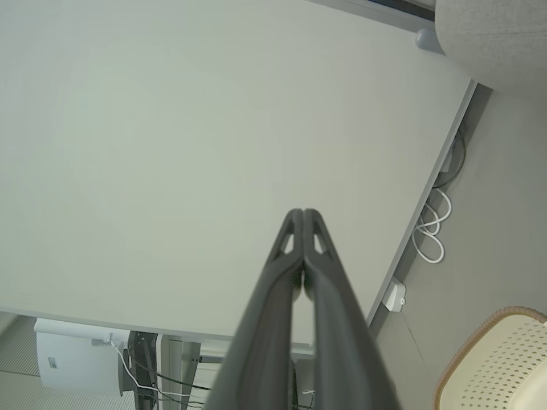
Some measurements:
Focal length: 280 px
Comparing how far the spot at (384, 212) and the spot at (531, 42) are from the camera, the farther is the spot at (384, 212).
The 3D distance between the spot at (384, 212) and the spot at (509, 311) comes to 41.4 cm.
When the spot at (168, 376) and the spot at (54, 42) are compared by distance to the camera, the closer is the spot at (54, 42).
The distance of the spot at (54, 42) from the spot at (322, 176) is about 61.5 cm.
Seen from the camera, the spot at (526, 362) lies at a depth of 39.3 cm.
